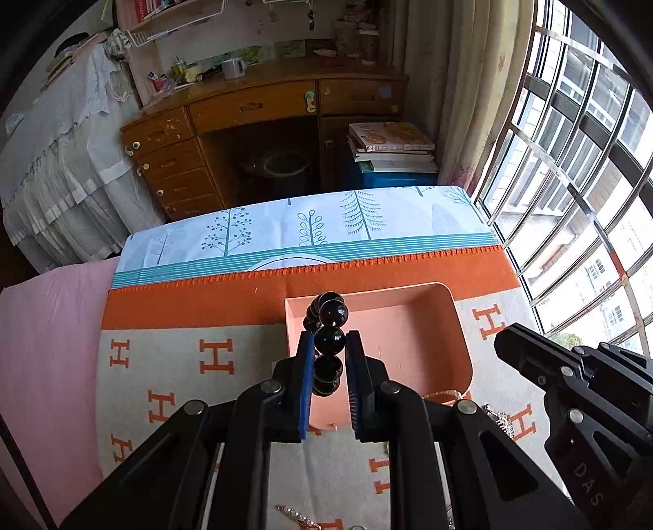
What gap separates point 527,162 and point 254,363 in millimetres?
875

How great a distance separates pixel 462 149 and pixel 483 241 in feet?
1.16

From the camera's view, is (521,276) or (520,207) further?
(520,207)

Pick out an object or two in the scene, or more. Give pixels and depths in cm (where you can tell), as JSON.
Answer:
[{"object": "barred window", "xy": [579, 195]}, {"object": "wooden desk", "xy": [261, 109], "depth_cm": 75.8}, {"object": "white mug", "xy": [233, 67]}, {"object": "pink sheet", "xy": [44, 347]}]

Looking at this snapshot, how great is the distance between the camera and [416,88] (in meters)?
0.69

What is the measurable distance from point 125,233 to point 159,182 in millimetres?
347

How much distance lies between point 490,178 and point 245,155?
1.16 metres

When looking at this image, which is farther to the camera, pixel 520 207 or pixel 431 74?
pixel 520 207

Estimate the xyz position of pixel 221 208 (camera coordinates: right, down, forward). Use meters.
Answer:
(-0.513, -0.336, 1.140)

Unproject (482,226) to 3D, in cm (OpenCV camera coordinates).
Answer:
(26.5, -8.5, 35.8)

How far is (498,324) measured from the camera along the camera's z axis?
26.9 cm

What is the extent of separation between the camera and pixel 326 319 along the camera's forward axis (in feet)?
0.41

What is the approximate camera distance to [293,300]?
25.0 centimetres

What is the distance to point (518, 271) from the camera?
64.9 centimetres

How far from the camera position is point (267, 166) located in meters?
1.15

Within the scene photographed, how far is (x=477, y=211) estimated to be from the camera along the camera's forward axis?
376mm

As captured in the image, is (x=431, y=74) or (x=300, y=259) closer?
(x=300, y=259)

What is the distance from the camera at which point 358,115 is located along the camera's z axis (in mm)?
816
